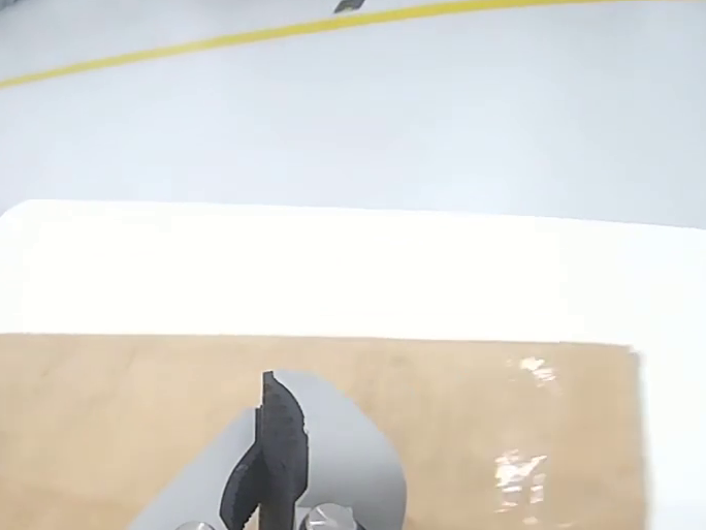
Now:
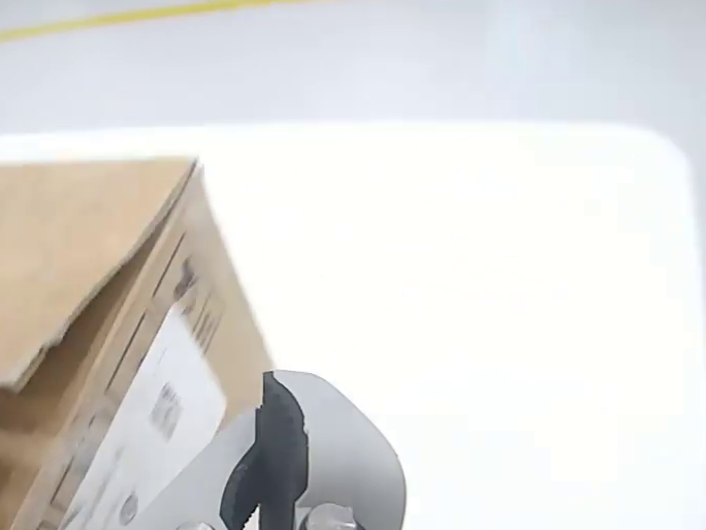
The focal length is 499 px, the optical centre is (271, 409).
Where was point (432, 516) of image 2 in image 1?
out of view
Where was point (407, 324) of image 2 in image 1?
[692, 505]
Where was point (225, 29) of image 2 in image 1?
[351, 48]
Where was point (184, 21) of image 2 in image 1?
[308, 40]
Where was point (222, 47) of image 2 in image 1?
[348, 67]
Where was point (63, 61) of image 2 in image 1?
[187, 83]
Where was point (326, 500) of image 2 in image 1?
moved
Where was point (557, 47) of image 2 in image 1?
out of view
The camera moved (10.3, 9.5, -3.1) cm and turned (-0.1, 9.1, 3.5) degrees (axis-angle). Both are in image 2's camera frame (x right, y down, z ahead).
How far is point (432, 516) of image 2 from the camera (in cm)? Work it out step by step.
Match in image 1: out of view, so can't triangulate
Depth ~ 26.7 cm
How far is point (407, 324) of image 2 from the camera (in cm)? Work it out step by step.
Match in image 1: (692, 505)
Lens distortion: too large to triangulate
Depth ~ 32.5 cm
